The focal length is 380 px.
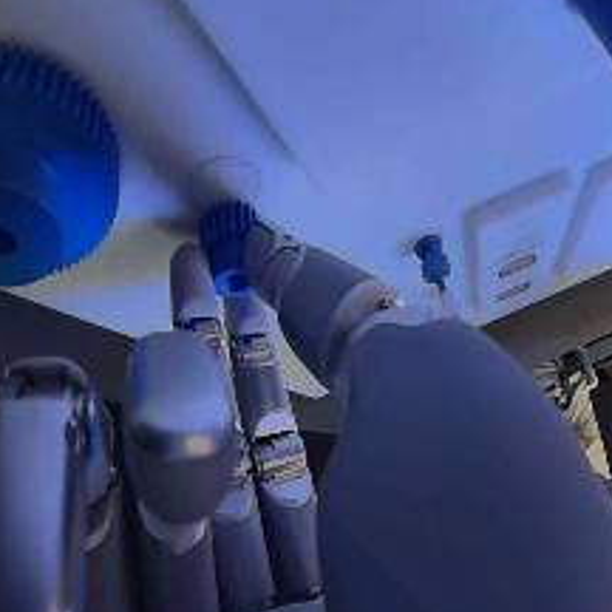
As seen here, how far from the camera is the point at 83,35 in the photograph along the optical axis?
6.8 centimetres

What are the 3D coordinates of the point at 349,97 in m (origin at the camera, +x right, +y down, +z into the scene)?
(0.010, -0.041, 0.090)

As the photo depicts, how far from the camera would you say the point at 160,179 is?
0.11m

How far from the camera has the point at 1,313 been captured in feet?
0.46

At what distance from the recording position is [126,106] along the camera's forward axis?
0.09 meters

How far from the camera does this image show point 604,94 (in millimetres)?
108

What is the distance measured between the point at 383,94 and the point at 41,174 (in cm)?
8.1

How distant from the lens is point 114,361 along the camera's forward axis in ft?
0.68

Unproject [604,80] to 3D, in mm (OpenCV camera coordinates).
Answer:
(102, -69, 102)

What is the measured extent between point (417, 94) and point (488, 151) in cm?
5.1

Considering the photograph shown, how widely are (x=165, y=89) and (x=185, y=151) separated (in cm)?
1.9

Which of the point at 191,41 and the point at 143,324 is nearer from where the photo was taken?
the point at 191,41

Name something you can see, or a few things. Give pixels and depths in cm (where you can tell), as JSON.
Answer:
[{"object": "blue gear", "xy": [4, 160]}, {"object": "small blue peg", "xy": [228, 228], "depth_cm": 12.1}]

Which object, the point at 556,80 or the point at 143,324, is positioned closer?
the point at 556,80

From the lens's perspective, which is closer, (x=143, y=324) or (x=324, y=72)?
(x=324, y=72)

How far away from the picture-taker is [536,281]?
0.749ft

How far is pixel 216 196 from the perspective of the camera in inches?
4.75

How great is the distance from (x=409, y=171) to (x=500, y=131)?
0.113 feet
